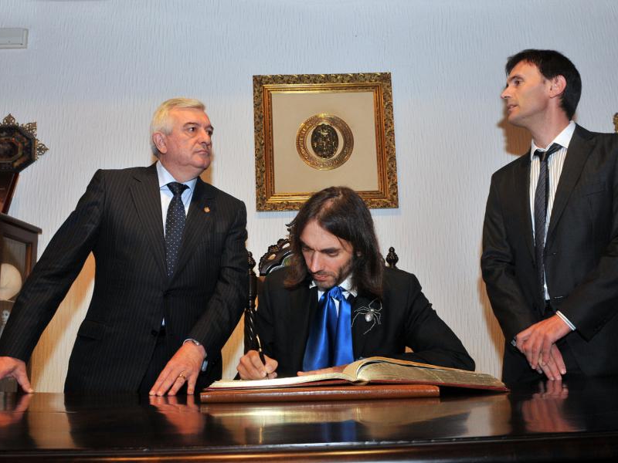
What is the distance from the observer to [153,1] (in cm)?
424

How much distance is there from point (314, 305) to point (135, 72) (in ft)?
7.87

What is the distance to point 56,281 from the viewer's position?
2.47m

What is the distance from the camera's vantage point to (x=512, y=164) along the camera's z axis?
2.95m

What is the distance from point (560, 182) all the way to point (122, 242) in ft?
5.75

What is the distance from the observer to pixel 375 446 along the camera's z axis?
0.83 meters

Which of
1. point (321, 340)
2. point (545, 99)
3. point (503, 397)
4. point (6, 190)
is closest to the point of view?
point (503, 397)

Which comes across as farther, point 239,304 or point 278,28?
point 278,28

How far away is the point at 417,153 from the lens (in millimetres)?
4116

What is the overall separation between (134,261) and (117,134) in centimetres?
176

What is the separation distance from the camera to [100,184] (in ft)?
8.94

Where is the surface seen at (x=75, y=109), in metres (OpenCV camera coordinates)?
(-1.45, -0.76, 4.14)

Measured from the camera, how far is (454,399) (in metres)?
1.38

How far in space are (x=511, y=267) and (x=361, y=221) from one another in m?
0.70

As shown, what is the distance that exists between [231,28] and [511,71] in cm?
192

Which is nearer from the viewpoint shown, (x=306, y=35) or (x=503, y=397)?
(x=503, y=397)

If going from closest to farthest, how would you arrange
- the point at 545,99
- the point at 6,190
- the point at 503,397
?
the point at 503,397 → the point at 545,99 → the point at 6,190

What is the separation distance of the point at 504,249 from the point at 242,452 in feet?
7.01

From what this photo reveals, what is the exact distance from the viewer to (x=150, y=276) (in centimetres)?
257

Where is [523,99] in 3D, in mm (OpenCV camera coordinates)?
(931, -575, 2894)

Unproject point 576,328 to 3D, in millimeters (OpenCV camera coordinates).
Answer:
(932, 338, 2322)

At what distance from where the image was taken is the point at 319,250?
2369 millimetres

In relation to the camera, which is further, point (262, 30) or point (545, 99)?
point (262, 30)
